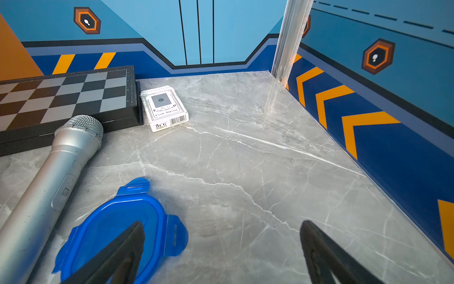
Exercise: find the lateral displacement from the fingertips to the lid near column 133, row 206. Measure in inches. 3.7 to the left
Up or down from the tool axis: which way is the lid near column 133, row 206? down
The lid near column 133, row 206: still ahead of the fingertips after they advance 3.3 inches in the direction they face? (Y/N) N
